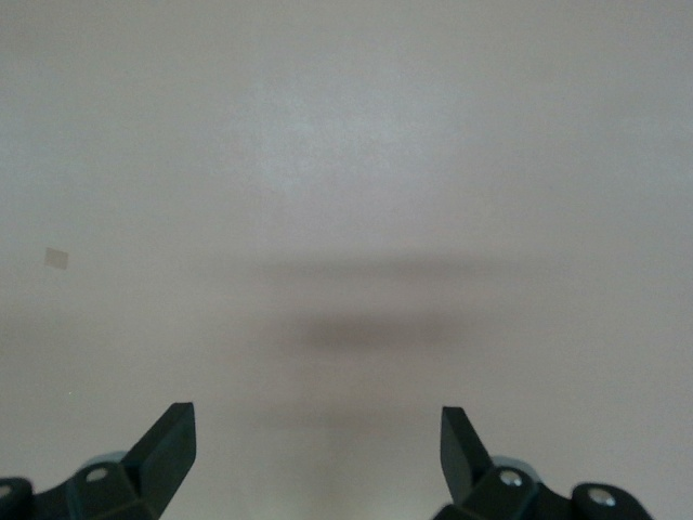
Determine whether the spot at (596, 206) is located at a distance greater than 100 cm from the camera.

Nope

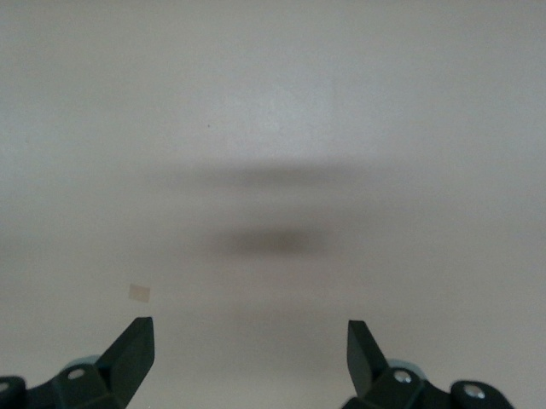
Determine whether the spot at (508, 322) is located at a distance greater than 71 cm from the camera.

Nope

